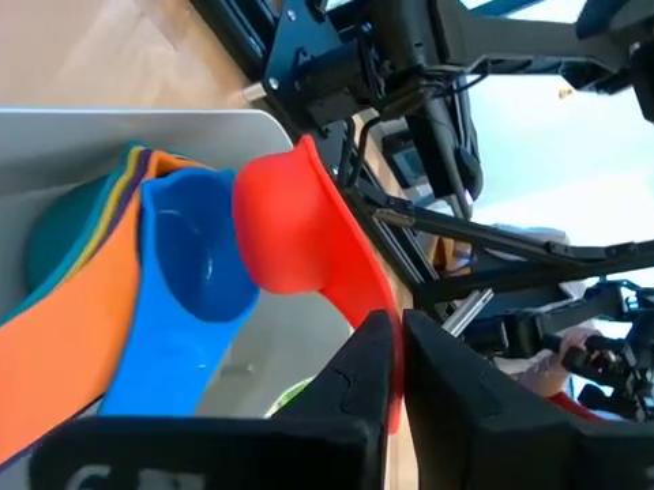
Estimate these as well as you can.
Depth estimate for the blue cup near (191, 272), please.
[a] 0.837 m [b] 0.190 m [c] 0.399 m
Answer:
b
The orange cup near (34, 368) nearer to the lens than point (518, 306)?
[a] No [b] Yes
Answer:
b
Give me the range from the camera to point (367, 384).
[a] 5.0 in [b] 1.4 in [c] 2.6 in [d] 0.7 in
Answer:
c
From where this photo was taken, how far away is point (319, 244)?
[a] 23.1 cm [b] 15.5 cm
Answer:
b
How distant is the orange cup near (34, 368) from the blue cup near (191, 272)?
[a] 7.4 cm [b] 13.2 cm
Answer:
a
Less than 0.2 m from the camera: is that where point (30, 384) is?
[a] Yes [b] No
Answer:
a
